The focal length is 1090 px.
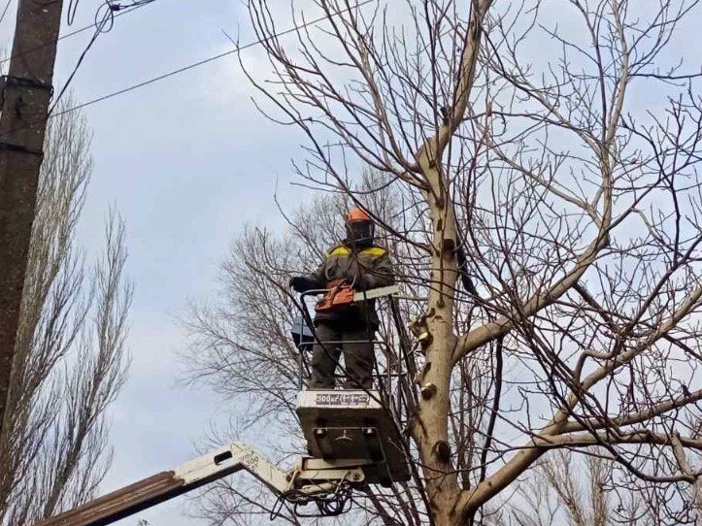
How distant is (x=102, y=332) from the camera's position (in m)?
15.5

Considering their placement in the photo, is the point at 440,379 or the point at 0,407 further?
the point at 440,379

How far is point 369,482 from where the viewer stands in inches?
274

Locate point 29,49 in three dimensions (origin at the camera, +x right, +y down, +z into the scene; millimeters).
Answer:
(-1708, -1133, 5834)

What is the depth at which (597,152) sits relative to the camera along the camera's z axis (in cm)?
681

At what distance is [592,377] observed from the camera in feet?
20.7

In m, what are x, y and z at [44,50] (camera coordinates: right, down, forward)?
(-1.64, -1.13, 5.86)

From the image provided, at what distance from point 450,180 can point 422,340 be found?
1.13 metres

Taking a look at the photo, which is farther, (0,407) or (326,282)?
(326,282)

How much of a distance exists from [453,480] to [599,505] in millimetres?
9571

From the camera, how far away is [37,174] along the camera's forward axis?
5.66 metres

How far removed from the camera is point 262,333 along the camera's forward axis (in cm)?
1626

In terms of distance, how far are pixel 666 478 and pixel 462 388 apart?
2.92 m

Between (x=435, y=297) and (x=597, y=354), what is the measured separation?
4.11ft

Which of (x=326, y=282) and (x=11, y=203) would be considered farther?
(x=326, y=282)

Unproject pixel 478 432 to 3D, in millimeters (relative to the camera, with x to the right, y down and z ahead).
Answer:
(635, 845, 5420)

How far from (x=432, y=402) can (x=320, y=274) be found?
1.08 m

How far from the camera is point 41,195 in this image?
49.1 feet

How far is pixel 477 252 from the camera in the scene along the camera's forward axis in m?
5.27

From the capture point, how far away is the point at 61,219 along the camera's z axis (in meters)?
14.8

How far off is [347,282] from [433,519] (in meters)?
1.51
